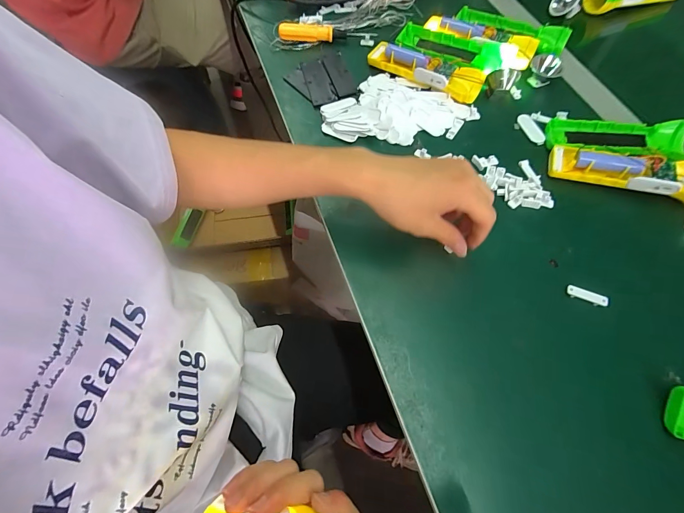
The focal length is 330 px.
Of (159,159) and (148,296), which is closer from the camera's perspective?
(148,296)

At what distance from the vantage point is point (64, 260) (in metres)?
0.180

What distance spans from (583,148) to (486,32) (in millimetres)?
231

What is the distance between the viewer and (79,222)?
184 millimetres

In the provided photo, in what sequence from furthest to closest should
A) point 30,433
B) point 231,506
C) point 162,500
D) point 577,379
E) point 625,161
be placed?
1. point 625,161
2. point 577,379
3. point 162,500
4. point 231,506
5. point 30,433

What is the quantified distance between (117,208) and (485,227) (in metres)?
0.287

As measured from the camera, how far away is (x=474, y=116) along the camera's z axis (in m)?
0.442

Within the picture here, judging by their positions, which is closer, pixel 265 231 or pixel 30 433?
pixel 30 433

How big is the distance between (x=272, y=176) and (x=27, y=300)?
7.77 inches

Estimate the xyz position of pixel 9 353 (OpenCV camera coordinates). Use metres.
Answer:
(-0.157, 0.046, 0.154)

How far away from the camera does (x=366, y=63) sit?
0.491 meters

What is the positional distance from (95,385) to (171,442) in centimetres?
8.5

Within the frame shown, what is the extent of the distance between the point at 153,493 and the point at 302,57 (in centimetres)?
55.8

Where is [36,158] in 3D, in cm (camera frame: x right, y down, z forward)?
(-14.9, -4.8, 16.0)

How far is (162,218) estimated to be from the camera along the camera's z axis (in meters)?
0.296

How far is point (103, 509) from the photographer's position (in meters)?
0.211

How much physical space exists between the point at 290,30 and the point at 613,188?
0.496 meters

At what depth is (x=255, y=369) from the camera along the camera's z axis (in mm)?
391

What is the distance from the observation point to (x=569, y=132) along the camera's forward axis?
16.72 inches

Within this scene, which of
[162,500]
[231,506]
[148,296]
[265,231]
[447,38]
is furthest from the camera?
[265,231]

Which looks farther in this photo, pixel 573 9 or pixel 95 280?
pixel 573 9

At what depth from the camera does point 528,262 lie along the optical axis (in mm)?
363

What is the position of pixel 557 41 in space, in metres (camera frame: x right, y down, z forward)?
(0.316, -0.316, 0.480)
